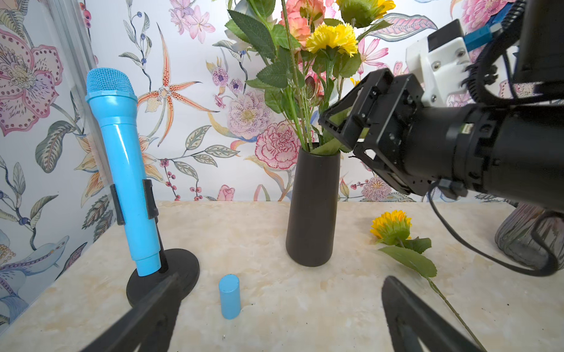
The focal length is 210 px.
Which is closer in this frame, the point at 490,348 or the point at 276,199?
the point at 490,348

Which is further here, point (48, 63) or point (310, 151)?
point (48, 63)

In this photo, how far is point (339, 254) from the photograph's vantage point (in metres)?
0.43

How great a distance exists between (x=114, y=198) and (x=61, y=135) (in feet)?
1.07

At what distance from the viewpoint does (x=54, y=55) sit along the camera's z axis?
399 mm

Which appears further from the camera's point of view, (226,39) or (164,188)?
(164,188)

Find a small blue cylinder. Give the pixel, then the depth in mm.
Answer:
(229, 296), 295 mm

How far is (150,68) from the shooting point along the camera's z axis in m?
0.46

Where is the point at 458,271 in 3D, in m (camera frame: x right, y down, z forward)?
(0.344, 0.175, 0.405)

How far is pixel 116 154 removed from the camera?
0.781 ft

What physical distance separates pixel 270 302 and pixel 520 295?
0.44 metres

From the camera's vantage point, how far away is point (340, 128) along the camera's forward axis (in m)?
0.20

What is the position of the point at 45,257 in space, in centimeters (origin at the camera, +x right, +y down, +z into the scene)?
(-45.2, 14.7, 39.5)

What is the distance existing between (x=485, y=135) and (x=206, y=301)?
387 millimetres

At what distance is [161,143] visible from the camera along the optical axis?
0.54 meters

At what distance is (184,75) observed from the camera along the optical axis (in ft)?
1.55

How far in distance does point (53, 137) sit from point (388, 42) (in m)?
0.73

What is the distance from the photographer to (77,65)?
0.43m
